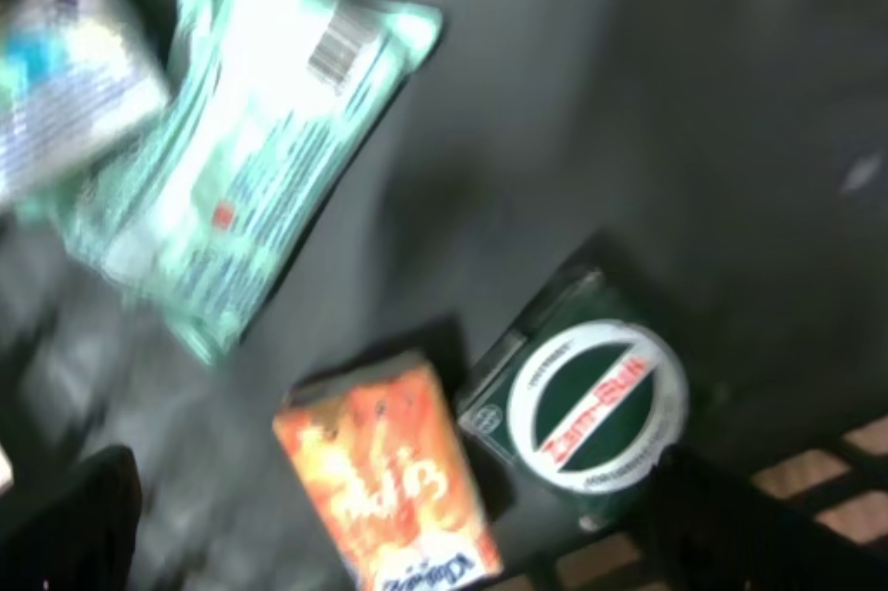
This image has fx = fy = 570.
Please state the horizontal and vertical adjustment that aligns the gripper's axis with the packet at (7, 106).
The alignment correction needed for the packet at (7, 106) in the gripper's own frame is 0.097 m to the left and 0.049 m up.
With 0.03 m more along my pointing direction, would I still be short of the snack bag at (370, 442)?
yes
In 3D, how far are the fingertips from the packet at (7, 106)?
About 0.133 m straight-line.
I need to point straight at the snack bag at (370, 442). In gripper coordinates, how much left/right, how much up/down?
Move 0.006 m to the left and 0.046 m down.
